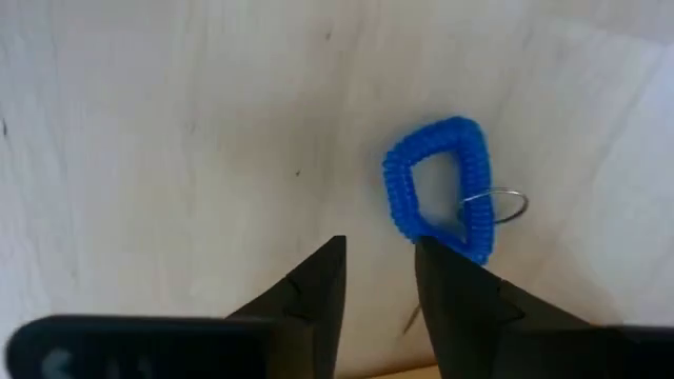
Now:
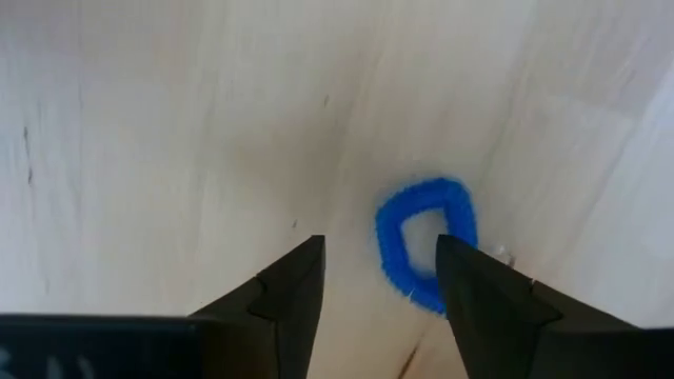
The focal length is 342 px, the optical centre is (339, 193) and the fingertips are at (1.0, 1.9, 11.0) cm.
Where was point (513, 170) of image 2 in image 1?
[529, 108]
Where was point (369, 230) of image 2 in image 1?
[377, 174]
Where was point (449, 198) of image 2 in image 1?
[460, 140]
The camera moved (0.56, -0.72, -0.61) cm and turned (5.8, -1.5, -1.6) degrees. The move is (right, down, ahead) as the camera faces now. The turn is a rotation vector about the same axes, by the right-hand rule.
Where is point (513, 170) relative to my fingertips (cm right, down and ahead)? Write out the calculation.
Match in image 1: (529, 108)
Lens distortion: small
Without the rotation = (529, 108) rotated by (-5.8, 1.5, 1.6) degrees = (539, 148)
Disparity in x = 539 - 513 = 26 px
Pixels from centre = 539 - 339 = 200 px
Depth = (focal length * move right - pixels from centre * move ahead) / disparity = (342 * 0.56 - 200 * (-0.61)) / 26 = (191.52 - (-122)) / 26 = 313.52 / 26 = 12.1 cm
Right of the camera = (x - centre x) * depth / focal length = (513 - 339) * 12.1 / 342 = 6.2 cm
Down from the camera = (y - centre y) * depth / focal length = (170 - 193) * 12.1 / 342 = -0.8 cm
From the fingertips = (right, down, depth) - fingertips = (6.2, -0.8, 12.1) - (1.0, 1.9, 11.0) = (5.2, -2.7, 1.1) cm
If I closed now, would that point be between the fingertips? no
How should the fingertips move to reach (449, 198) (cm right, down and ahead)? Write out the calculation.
Match in image 1: (460, 140)
Lens distortion: small
Without the rotation = (460, 140) rotated by (-5.8, 1.5, 1.6) degrees = (470, 178)
Disparity in x = 470 - 449 = 21 px
Pixels from centre = 470 - 339 = 131 px
Depth = (focal length * move right - pixels from centre * move ahead) / disparity = (342 * 0.56 - 131 * (-0.61)) / 21 = (191.52 - (-79.91)) / 21 = 271.43 / 21 = 12.9 cm
Right of the camera = (x - centre x) * depth / focal length = (449 - 339) * 12.9 / 342 = 4.1 cm
Down from the camera = (y - centre y) * depth / focal length = (198 - 193) * 12.9 / 342 = 0.2 cm
From the fingertips = (right, down, depth) - fingertips = (4.1, 0.2, 12.9) - (1.0, 1.9, 11.0) = (3.1, -1.7, 1.9) cm
If I closed now, would that point be between the fingertips? no
